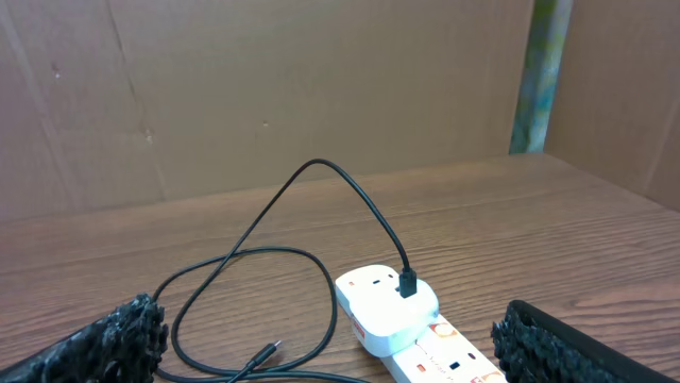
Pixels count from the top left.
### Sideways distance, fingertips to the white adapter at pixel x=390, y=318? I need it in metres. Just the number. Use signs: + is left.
-0.040

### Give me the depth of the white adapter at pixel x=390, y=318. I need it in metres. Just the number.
0.263

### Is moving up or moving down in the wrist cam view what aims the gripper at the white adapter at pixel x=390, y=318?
down

